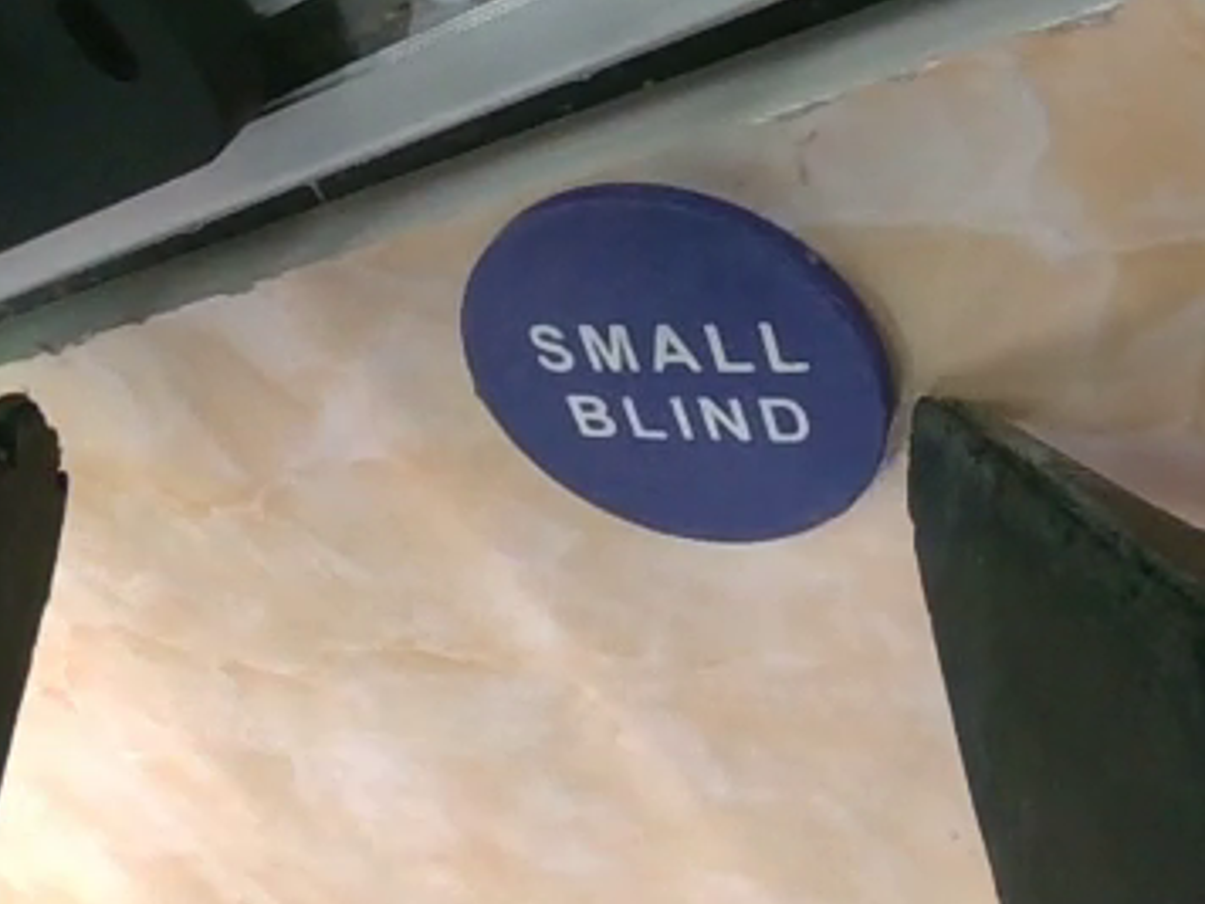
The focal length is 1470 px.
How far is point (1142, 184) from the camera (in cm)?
12.6
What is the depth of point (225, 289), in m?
0.185
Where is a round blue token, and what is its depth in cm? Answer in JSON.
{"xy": [678, 360], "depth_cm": 15.5}
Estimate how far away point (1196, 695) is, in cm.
8.9
